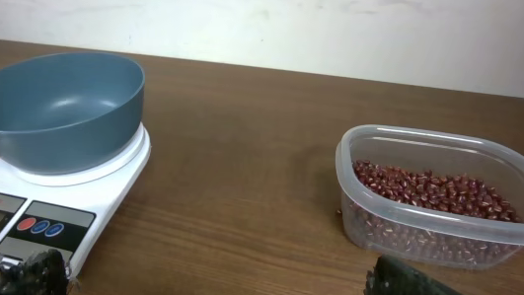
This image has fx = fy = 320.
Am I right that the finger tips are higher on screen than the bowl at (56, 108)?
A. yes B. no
B
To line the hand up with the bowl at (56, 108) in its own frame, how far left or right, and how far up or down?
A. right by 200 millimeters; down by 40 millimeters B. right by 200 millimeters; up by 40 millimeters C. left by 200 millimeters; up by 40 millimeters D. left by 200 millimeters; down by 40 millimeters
D
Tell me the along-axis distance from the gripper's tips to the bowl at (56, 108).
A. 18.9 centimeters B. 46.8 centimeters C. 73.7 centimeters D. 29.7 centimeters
D
